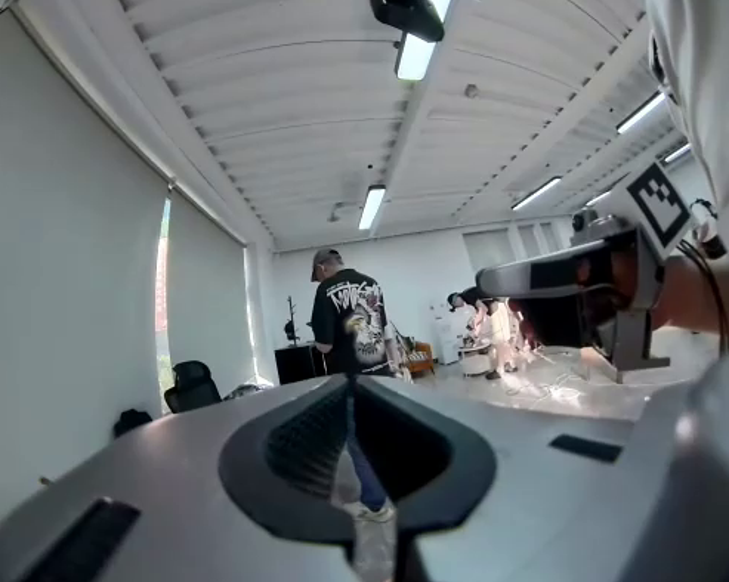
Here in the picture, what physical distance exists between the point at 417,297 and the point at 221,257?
364.6cm

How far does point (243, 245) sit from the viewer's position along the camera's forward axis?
3.205m

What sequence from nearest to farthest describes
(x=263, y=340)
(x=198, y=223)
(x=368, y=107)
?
(x=368, y=107) → (x=198, y=223) → (x=263, y=340)

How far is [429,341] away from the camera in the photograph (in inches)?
177.23

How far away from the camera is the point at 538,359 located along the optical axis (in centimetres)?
303.3

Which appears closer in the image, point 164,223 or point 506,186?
point 164,223

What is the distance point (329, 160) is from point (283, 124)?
72.8 cm

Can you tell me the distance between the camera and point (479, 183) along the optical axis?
3.489 metres

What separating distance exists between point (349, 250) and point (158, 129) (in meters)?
3.761

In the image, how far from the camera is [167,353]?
1.344m

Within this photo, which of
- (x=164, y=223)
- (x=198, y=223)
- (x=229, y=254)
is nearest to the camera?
(x=164, y=223)

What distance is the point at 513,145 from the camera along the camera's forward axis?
8.047 ft

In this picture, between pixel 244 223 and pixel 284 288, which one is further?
pixel 284 288

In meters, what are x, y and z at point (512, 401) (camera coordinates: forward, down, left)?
(2.195, 1.264, -1.659)

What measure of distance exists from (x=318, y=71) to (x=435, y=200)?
123.97 inches

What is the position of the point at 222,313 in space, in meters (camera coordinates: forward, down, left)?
(2.335, 0.295, 1.641)

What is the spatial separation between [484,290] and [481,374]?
3.817 meters

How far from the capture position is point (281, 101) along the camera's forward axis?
1.376 metres

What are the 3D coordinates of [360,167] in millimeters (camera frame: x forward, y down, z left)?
(2540, -1537, 43)

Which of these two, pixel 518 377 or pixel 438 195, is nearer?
pixel 518 377

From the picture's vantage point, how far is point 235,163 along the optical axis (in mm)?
1934

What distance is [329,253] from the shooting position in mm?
1341

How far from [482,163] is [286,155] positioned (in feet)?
9.111
